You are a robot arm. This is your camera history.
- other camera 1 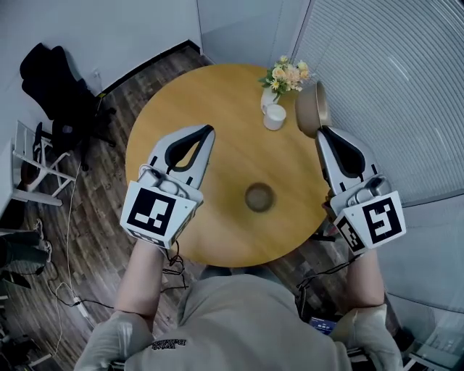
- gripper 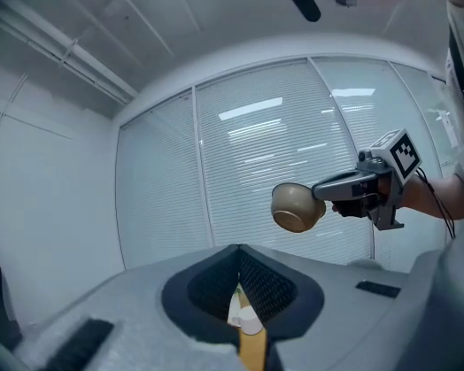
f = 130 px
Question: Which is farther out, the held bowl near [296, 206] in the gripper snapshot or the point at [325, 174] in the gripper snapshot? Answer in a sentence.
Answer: The point at [325, 174] in the gripper snapshot, it's more distant.

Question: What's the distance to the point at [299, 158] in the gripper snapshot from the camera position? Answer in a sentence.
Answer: I'd say 80.9 cm.

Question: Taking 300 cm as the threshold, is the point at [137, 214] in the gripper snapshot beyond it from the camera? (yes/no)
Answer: No.

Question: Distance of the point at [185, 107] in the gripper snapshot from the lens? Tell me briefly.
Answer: Depth: 109.7 cm.

